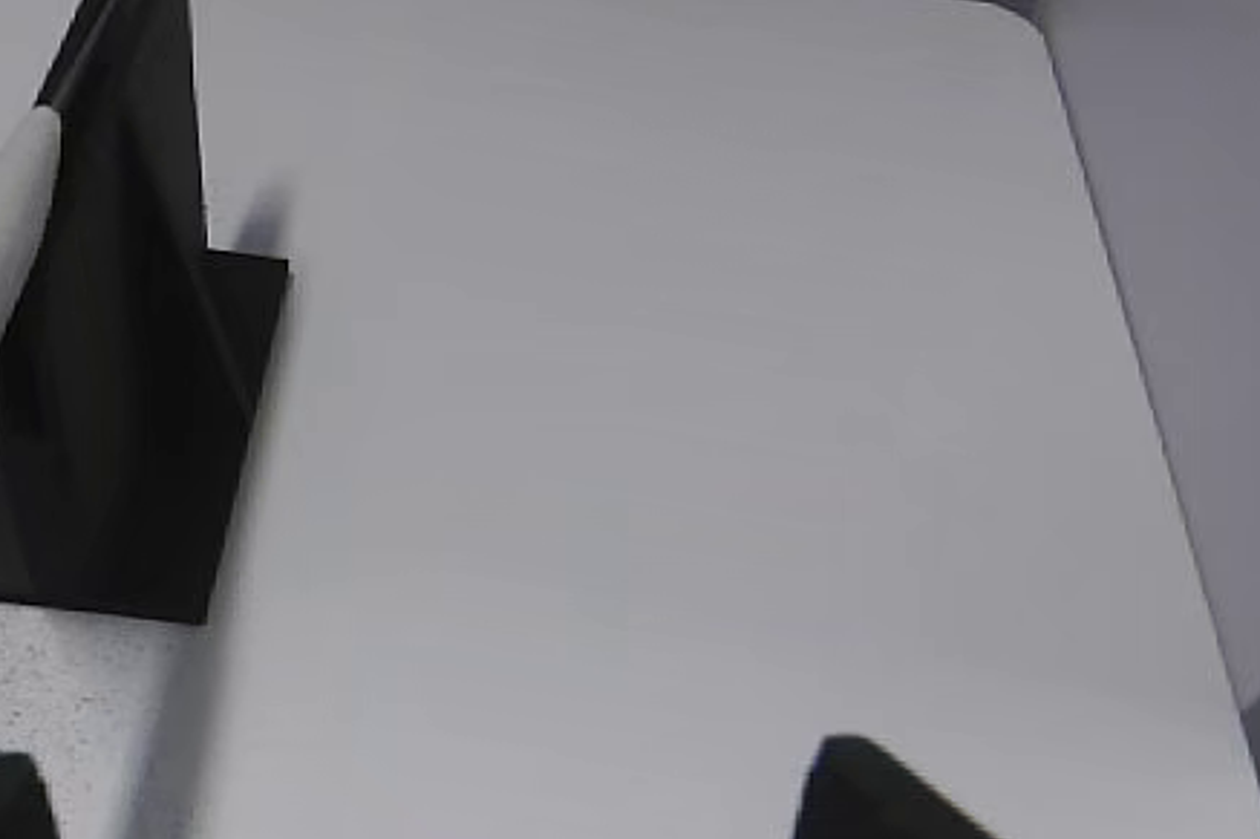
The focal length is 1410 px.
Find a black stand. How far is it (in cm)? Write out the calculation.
Pixel: (128, 373)
Edges: (72, 606), (193, 57)
Span in the image = sqrt((193 - 72)^2 + (606 - 57)^2) = 562 px
True span: about 17.2 cm
Depth = focal length * true span / span in the image = 1410 * 17.2 / 562 = 43.2 cm
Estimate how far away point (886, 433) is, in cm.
47.5
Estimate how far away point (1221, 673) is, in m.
0.426
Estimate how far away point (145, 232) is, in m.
0.392
